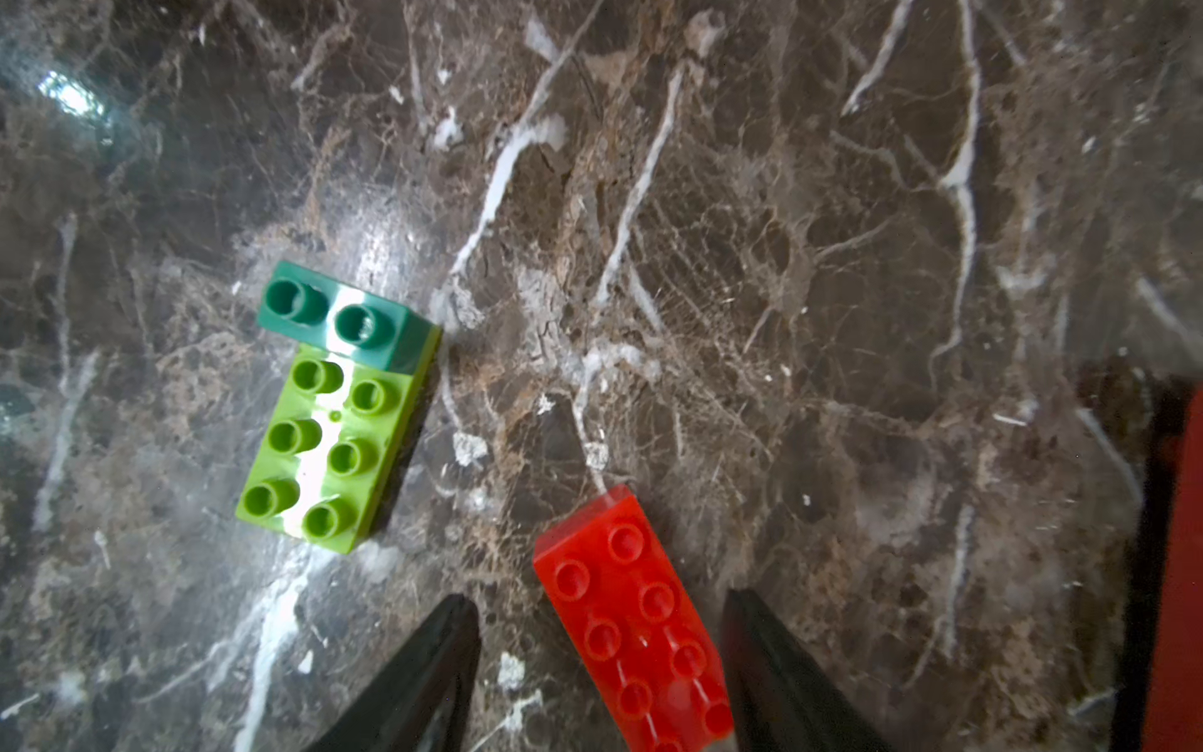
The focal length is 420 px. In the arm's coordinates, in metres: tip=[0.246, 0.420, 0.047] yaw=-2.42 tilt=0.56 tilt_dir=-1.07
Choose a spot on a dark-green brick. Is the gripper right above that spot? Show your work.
Dark-green brick: pixel (338, 318)
Spot straight below the gripper: (595, 589)
Error right in the picture ~ -0.061 m
Error up in the picture ~ 0.062 m
Picture right, in the arm's axes = (cos(yaw), sin(yaw)) = (cos(-2.42), sin(-2.42)) = (-0.751, -0.661)
Picture up, in the arm's axes = (-sin(yaw), cos(yaw)) = (0.661, -0.751)
Move = error right * picture right + error up * picture up = -0.061 * (-0.751, -0.661) + 0.062 * (0.661, -0.751) = (0.087, -0.006) m
Goal = tip + move = (0.246, 0.420) + (0.087, -0.006) = (0.333, 0.414) m
Length of the move = sqrt(0.087**2 + (-0.006)**2) = 0.087 m
Lined up (within 0.02 m)? 0.087 >= 0.02, so no
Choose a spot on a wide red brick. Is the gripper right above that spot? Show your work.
Wide red brick: pixel (633, 624)
Spot straight below the gripper: (595, 589)
Error right in the picture ~ 0.010 m
Error up in the picture ~ -0.009 m
Picture right, in the arm's axes = (cos(yaw), sin(yaw)) = (cos(-2.42), sin(-2.42)) = (-0.751, -0.661)
Picture up, in the arm's axes = (-sin(yaw), cos(yaw)) = (0.661, -0.751)
Move = error right * picture right + error up * picture up = 0.010 * (-0.751, -0.661) + (-0.009) * (0.661, -0.751) = (-0.013, 0.000) m
Goal = tip + move = (0.246, 0.420) + (-0.013, 0.000) = (0.233, 0.420) m
Length of the move = sqrt((-0.013)**2 + 0.000**2) = 0.013 m
Lined up (within 0.02 m)? 0.013 < 0.02, so yes
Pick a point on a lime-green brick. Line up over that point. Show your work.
Lime-green brick: pixel (326, 449)
Spot straight below the gripper: (595, 589)
Error right in the picture ~ -0.073 m
Error up in the picture ~ 0.032 m
Picture right, in the arm's axes = (cos(yaw), sin(yaw)) = (cos(-2.42), sin(-2.42)) = (-0.751, -0.661)
Picture up, in the arm's axes = (-sin(yaw), cos(yaw)) = (0.661, -0.751)
Move = error right * picture right + error up * picture up = -0.073 * (-0.751, -0.661) + 0.032 * (0.661, -0.751) = (0.076, 0.024) m
Goal = tip + move = (0.246, 0.420) + (0.076, 0.024) = (0.322, 0.444) m
Length of the move = sqrt(0.076**2 + 0.024**2) = 0.080 m
Lined up already (within 0.02 m)? 0.080 >= 0.02, so no
